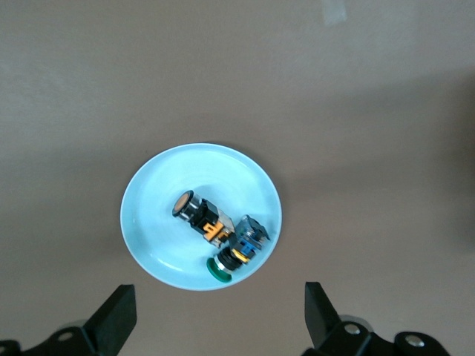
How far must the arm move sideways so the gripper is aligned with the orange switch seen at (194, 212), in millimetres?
38 mm to the left.
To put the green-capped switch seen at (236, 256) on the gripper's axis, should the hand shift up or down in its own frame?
Down.
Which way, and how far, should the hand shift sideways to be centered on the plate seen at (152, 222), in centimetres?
9.6 cm to the left.
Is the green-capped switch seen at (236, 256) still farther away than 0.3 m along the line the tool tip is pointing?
No.
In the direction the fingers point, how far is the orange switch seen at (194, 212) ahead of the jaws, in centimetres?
Approx. 14.4 cm.
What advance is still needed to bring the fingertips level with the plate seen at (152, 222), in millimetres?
Approx. 184 mm.
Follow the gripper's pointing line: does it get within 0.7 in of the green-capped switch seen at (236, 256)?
No.
